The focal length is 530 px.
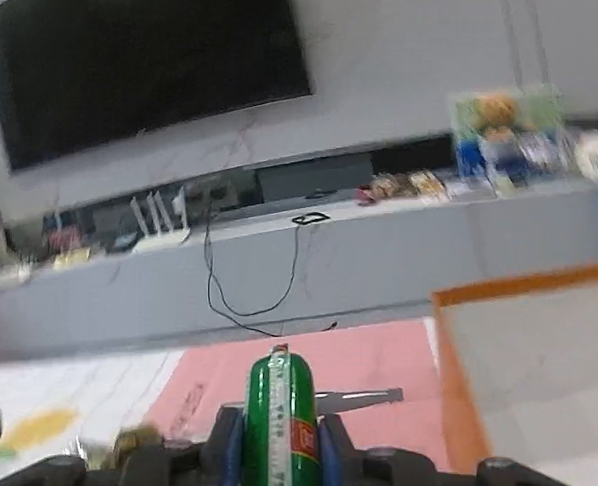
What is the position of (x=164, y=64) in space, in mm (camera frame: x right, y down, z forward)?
(-449, -614, 1713)

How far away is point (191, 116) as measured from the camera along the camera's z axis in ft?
5.757

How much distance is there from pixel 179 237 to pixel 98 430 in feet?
4.343

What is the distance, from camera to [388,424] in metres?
0.424

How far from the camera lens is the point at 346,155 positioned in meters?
1.862

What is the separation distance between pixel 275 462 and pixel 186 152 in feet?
6.087

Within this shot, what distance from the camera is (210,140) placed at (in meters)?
1.869

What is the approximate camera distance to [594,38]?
1.592 metres

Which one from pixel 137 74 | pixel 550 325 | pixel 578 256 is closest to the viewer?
pixel 550 325

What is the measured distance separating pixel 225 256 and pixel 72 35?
999 mm

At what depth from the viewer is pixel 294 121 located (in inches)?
71.50

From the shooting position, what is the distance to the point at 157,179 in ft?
6.362

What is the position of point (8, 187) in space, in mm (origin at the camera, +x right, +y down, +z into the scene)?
(-1230, -262, 2028)

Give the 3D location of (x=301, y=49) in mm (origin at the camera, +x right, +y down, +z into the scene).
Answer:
(12, -627, 1648)

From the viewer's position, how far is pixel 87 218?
2.025 meters

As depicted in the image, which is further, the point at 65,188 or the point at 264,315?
the point at 65,188

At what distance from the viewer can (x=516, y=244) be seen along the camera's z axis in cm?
155.5

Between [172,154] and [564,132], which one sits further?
[172,154]

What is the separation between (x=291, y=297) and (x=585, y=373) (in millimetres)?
1340

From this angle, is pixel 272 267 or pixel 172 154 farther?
pixel 172 154

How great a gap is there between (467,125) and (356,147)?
39.4 centimetres

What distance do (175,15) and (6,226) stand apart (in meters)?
1.174

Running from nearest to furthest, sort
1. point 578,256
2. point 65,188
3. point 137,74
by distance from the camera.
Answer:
point 578,256
point 137,74
point 65,188
